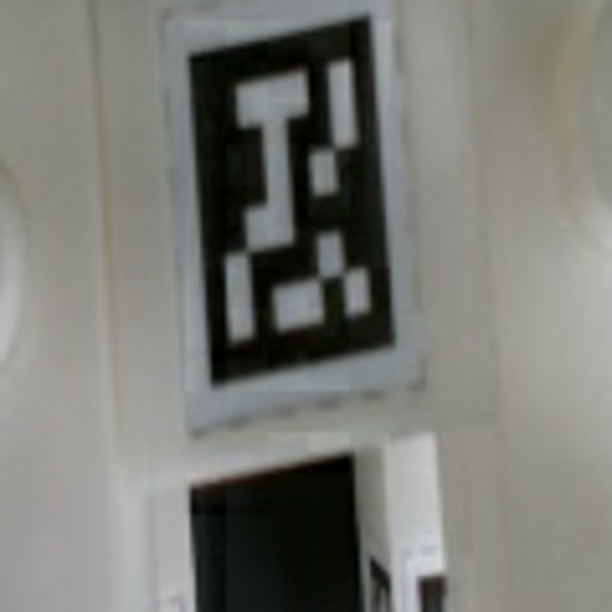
Query: Find the distance between the surface at (59, 110) and the camera. (in m)
Result: 0.077 m
Query: Find the distance between the surface at (306, 594) and the camera. (in m)
Result: 0.192 m
Query: Find the distance between the surface at (239, 609) and the camera. (in m)
Result: 0.190 m
Query: Find the distance between the surface at (295, 604) and the camera. (in m)
Result: 0.191 m
Query: Find the distance between the surface at (59, 352) and the camera. (in m)
Result: 0.077 m
Query: Find the distance between the surface at (542, 234) and the camera. (in m)
Result: 0.081 m
Query: Compute the depth of the surface at (522, 264) in camera coordinates. (in m)
Result: 0.081 m
